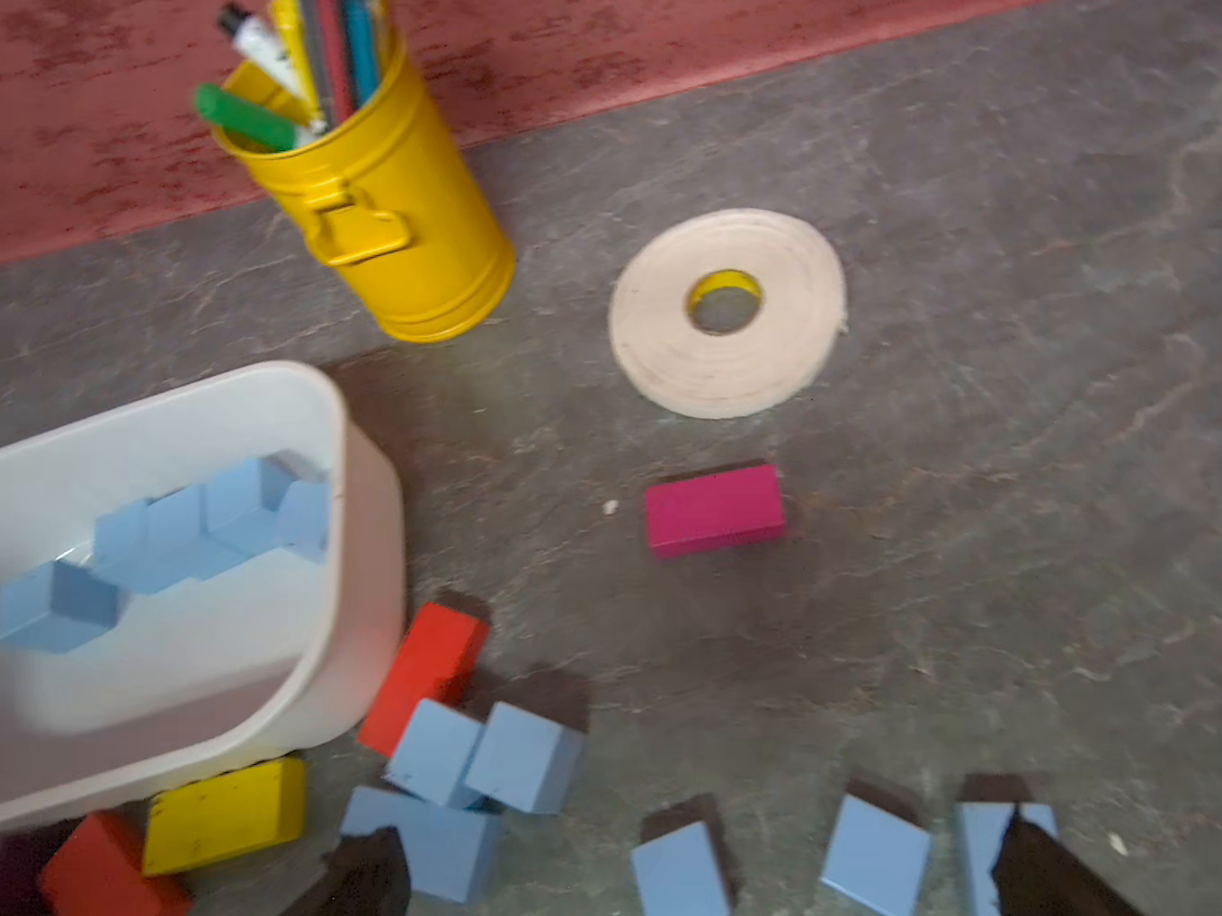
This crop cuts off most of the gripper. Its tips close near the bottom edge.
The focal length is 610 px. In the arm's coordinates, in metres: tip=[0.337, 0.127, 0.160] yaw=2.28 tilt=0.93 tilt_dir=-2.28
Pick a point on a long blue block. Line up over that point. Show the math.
Long blue block: pixel (984, 820)
Spot straight below the gripper: (775, 853)
Error right in the picture ≈ 0.072 m
Error up in the picture ≈ 0.010 m
Picture right, in the arm's axes = (cos(yaw), sin(yaw)) = (cos(2.28), sin(2.28)) = (-0.651, 0.759)
Picture up, in the arm's axes = (-sin(yaw), cos(yaw)) = (-0.759, -0.651)
Move = error right × picture right + error up × picture up = 0.072 × (-0.651, 0.759) + 0.010 × (-0.759, -0.651) = (-0.054, 0.048) m
Goal = tip + move = (0.337, 0.127) + (-0.054, 0.048) = (0.283, 0.175) m
Length of the move = √((-0.054)² + 0.048²) = 0.072 m
Already lined up (within 0.02 m)? 0.072 ≥ 0.02, so no
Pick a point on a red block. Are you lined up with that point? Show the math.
Red block: pixel (120, 910)
Spot straight below the gripper: (775, 853)
Error right in the picture ≈ -0.261 m
Error up in the picture ≈ -0.022 m
Picture right, in the arm's axes = (cos(yaw), sin(yaw)) = (cos(2.28), sin(2.28)) = (-0.651, 0.759)
Picture up, in the arm's axes = (-sin(yaw), cos(yaw)) = (-0.759, -0.651)
Move = error right × picture right + error up × picture up = -0.261 × (-0.651, 0.759) + (-0.022) × (-0.759, -0.651) = (0.187, -0.184) m
Goal = tip + move = (0.337, 0.127) + (0.187, -0.184) = (0.524, -0.057) m
Length of the move = √(0.187² + (-0.184)²) = 0.262 m
Lined up (within 0.02 m)? 0.262 ≥ 0.02, so no
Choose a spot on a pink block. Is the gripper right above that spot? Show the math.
Pink block: pixel (719, 509)
Spot straight below the gripper: (775, 853)
Error right in the picture ≈ -0.017 m
Error up in the picture ≈ 0.126 m
Picture right, in the arm's axes = (cos(yaw), sin(yaw)) = (cos(2.28), sin(2.28)) = (-0.651, 0.759)
Picture up, in the arm's axes = (-sin(yaw), cos(yaw)) = (-0.759, -0.651)
Move = error right × picture right + error up × picture up = -0.017 × (-0.651, 0.759) + 0.126 × (-0.759, -0.651) = (-0.085, -0.095) m
Goal = tip + move = (0.337, 0.127) + (-0.085, -0.095) = (0.252, 0.032) m
Length of the move = √((-0.085)² + (-0.095)²) = 0.127 m
Lined up (within 0.02 m)? 0.127 ≥ 0.02, so no
